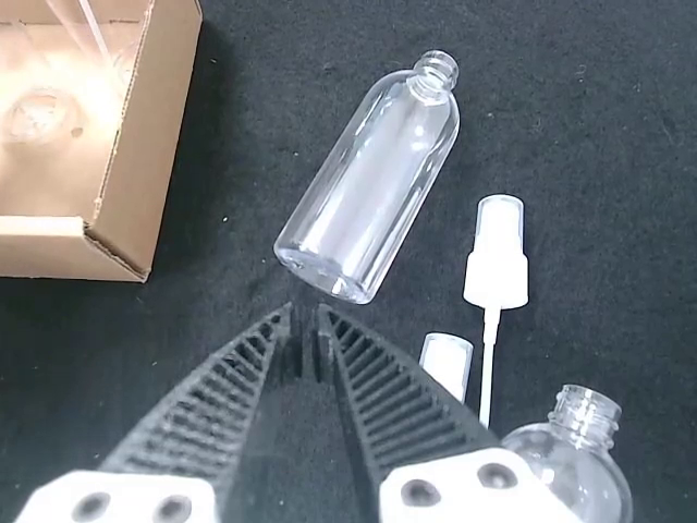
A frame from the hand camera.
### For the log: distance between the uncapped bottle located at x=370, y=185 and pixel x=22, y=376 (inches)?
about 6.3 inches

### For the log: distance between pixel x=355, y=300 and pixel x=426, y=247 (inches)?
about 1.6 inches

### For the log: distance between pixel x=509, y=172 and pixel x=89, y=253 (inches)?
about 6.8 inches

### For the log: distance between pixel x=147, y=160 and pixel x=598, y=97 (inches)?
about 8.0 inches

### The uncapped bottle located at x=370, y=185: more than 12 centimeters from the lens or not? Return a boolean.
true

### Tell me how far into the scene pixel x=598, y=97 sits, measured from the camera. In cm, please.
about 22.5 centimeters

